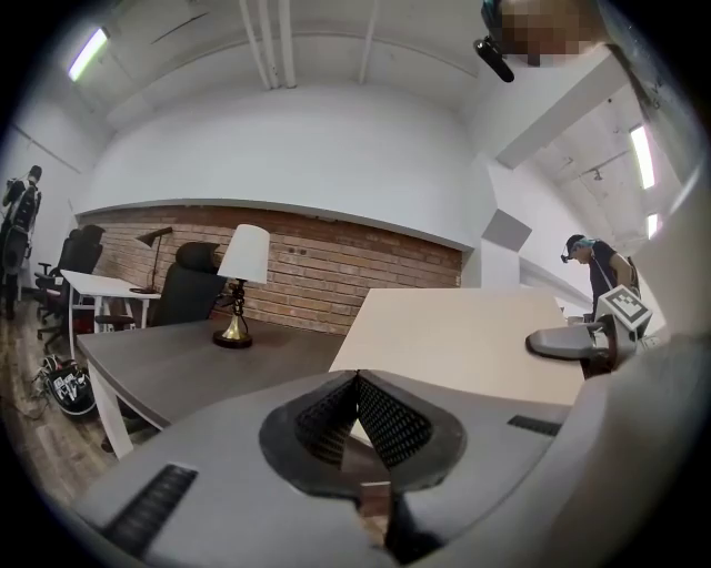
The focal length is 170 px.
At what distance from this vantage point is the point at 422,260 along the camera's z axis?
1.073m

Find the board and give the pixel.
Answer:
(466,333)

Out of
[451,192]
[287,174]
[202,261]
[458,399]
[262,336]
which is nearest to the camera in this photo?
[458,399]

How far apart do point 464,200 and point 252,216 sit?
1.483 metres

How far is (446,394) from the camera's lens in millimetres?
68

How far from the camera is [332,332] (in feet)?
3.096

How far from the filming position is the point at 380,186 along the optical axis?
3.097 feet

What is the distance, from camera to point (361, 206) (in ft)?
2.990

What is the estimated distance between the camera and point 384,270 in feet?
3.375

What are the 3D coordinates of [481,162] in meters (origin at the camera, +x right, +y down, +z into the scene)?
(0.900, -0.890, 0.891)

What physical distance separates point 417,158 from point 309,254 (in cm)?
103.8

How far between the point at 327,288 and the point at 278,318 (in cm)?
33.6

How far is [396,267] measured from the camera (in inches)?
40.95

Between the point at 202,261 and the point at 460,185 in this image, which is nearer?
the point at 202,261

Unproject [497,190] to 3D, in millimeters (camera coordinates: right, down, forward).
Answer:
(898, -610, 811)

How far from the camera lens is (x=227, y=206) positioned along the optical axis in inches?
36.63

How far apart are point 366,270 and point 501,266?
92.8cm

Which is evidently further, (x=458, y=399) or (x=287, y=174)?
(x=287, y=174)
